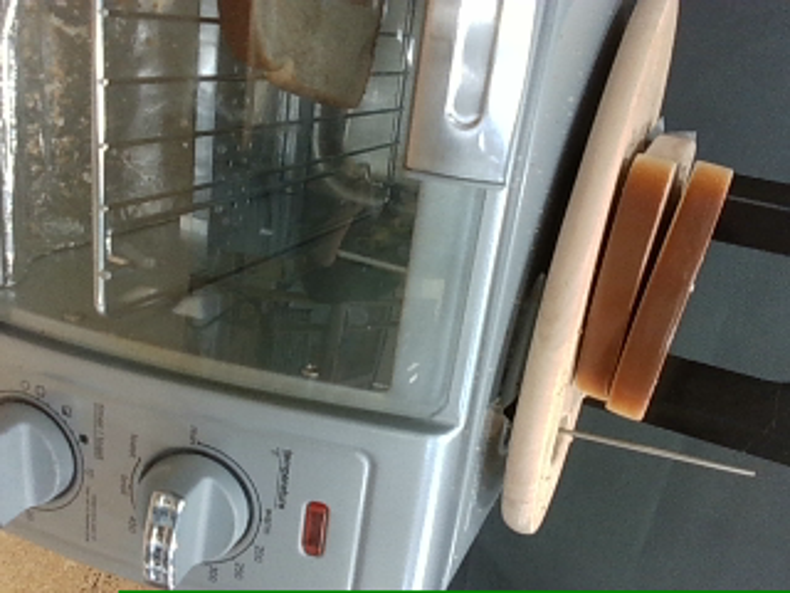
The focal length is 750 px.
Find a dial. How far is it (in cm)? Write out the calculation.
Pixel: (193, 500)
Endpoints: (188, 454), (199, 562)
Apparent span = sqrt((199 - 188)^2 + (562 - 454)^2) = 109 px
Actual span: about 3.3 cm
Distance = focal length * actual span / apparent span = 750 * 3.3 / 109 = 22.7 cm
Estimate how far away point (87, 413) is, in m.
0.24
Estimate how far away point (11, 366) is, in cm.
24.1
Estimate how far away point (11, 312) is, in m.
0.24
